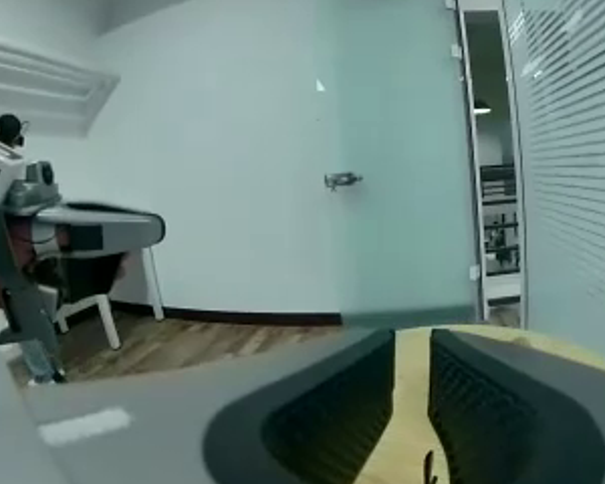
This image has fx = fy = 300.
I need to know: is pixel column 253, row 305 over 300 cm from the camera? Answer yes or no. no
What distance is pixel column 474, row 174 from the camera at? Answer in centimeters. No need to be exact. 155 cm
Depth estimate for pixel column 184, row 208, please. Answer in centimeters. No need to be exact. 241 cm
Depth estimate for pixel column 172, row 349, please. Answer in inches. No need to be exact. 82 in
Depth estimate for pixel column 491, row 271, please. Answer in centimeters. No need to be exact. 194 cm
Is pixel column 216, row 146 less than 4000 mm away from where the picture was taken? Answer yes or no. yes
